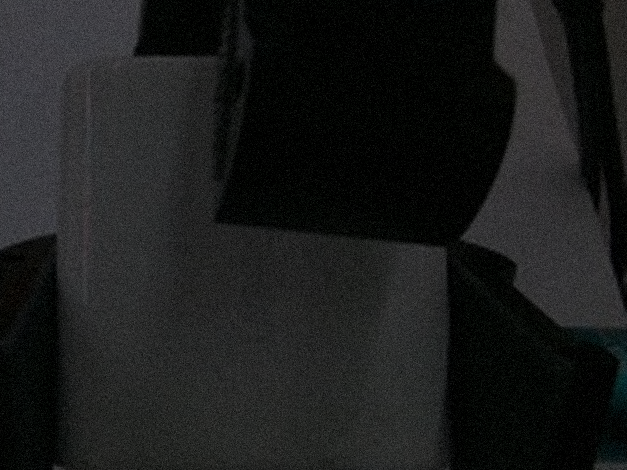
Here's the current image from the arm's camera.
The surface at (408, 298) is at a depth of 3.3 in.
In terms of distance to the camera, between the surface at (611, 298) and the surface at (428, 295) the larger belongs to the surface at (611, 298).
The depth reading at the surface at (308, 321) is 3.2 in.
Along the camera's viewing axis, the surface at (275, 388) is 3.1 in out.
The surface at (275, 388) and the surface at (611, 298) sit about 8.0 in from each other.
